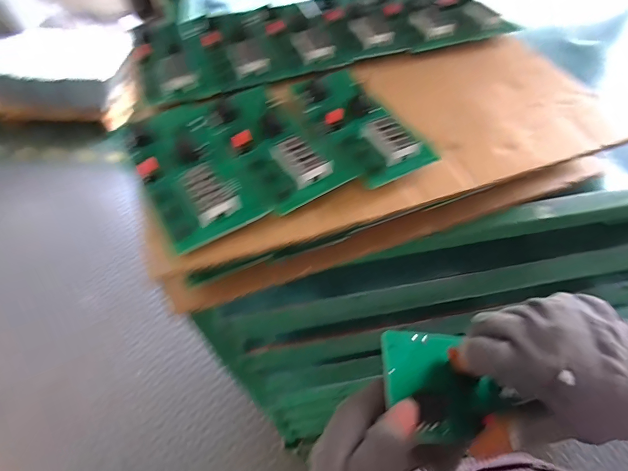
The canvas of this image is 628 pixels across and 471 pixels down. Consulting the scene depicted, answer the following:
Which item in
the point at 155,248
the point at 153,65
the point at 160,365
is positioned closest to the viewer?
the point at 155,248

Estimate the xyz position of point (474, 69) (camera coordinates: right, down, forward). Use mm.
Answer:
(154, -159, 357)

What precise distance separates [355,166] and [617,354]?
0.619ft

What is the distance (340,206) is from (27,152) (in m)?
2.44

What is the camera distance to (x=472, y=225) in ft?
1.07

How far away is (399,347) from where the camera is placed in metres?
0.26

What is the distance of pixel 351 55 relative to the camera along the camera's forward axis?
369 millimetres

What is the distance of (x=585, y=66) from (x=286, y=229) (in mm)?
524

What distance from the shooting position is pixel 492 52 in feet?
1.23

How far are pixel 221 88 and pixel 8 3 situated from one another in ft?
8.54

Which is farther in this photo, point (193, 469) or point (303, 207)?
point (193, 469)

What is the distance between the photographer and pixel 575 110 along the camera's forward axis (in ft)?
1.04

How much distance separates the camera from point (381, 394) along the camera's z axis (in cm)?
24.4

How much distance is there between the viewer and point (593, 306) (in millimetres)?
217

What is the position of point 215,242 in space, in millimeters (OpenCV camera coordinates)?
(-60, 4, 242)

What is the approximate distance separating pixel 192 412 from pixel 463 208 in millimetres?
1213

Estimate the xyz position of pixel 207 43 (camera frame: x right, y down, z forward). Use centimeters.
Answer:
(-10.3, -18.8, 37.6)

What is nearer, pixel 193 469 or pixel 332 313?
pixel 332 313

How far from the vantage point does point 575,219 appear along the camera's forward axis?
1.062 ft

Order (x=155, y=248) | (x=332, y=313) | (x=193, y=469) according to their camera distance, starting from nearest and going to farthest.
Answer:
(x=155, y=248) < (x=332, y=313) < (x=193, y=469)

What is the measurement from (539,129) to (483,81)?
0.07 m

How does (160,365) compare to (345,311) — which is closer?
(345,311)

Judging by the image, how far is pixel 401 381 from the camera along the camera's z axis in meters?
0.25
